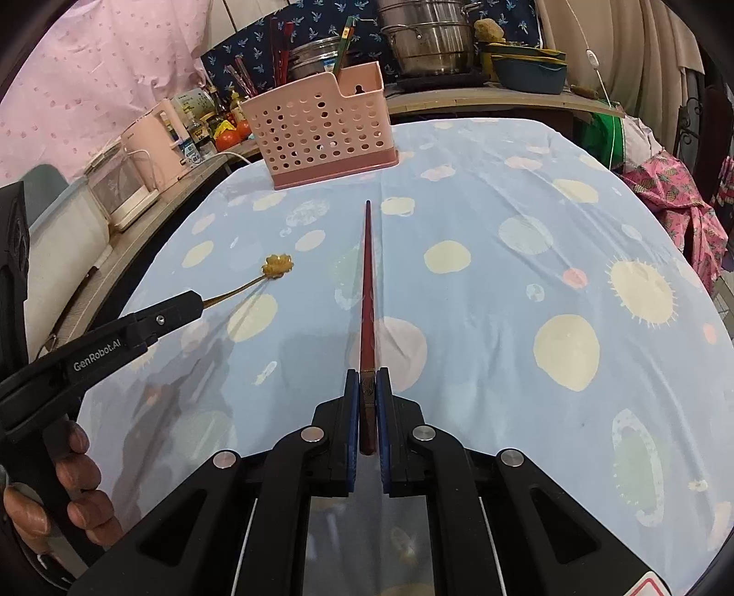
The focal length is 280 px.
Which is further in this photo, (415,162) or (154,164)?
(154,164)

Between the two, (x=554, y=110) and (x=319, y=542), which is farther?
(x=554, y=110)

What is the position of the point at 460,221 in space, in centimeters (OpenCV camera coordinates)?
(7.8, -6.5, 22.4)

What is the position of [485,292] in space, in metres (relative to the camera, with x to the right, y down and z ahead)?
(0.075, -0.004, 0.170)

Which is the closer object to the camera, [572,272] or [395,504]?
[395,504]

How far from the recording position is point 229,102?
35.60 inches

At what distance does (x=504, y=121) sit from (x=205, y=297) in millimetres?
560

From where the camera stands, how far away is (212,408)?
162 mm

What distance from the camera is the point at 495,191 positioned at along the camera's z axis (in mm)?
244

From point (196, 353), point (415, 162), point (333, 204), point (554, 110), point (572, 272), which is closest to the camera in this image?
point (572, 272)

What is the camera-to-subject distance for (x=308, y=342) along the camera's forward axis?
0.588ft

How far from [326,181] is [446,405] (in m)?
0.31

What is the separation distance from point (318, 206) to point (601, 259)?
0.28m

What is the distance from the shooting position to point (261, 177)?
1.457 feet

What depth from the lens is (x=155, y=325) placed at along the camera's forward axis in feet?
0.42

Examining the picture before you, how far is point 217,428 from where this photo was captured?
0.496 ft

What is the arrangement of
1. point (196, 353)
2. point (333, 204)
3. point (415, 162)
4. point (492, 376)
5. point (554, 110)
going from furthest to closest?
1. point (554, 110)
2. point (415, 162)
3. point (333, 204)
4. point (196, 353)
5. point (492, 376)

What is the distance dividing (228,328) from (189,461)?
0.360 ft

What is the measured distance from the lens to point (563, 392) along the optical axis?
115 millimetres

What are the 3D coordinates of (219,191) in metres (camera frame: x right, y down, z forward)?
(-0.282, -0.206, 0.468)

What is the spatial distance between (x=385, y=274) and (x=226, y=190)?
0.41 meters

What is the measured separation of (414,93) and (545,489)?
0.88 meters

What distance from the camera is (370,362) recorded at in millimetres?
133
